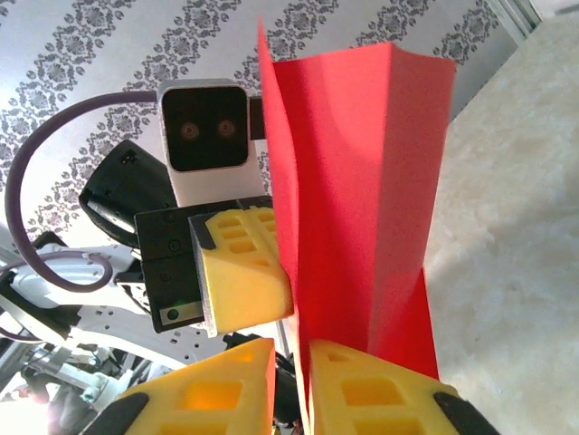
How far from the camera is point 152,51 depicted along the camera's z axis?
25.00 inches

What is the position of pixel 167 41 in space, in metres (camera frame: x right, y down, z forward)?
(-0.219, -0.323, 0.634)

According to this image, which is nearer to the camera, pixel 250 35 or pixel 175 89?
pixel 175 89

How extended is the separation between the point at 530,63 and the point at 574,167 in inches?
11.60

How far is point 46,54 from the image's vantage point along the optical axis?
61.4 centimetres

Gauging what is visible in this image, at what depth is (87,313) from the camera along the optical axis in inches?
17.47

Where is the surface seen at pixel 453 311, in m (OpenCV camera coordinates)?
(0.194, 0.106, 0.419)

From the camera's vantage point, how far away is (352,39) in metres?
0.68

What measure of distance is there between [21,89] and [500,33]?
36.38 inches

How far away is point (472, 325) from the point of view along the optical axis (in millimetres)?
387

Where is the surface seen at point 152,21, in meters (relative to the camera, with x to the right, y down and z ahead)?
(-0.242, -0.352, 0.621)

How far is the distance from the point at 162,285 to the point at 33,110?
64.7cm

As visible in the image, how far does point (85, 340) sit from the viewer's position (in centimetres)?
44.6

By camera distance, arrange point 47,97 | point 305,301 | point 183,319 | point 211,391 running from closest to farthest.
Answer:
point 211,391, point 305,301, point 183,319, point 47,97

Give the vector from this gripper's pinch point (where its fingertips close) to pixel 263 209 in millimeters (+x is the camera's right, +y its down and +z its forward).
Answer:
(-13, -41, 74)

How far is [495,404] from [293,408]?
26.4cm

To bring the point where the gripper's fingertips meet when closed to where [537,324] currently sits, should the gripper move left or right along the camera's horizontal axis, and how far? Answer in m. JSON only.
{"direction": "right", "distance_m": 0.235}

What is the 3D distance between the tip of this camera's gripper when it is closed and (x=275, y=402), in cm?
44.0

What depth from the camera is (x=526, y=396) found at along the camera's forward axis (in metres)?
0.30

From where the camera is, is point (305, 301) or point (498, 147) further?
point (498, 147)

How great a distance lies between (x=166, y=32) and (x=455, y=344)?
2.184ft

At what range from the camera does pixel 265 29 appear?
654mm

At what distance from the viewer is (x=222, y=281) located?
11.3 centimetres

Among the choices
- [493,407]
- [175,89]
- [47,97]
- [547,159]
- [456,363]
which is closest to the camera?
[175,89]

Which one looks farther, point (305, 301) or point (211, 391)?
point (305, 301)

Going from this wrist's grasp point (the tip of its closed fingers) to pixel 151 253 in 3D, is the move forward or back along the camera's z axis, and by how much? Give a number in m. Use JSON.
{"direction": "forward", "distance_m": 0.082}

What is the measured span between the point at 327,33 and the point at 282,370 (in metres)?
0.61
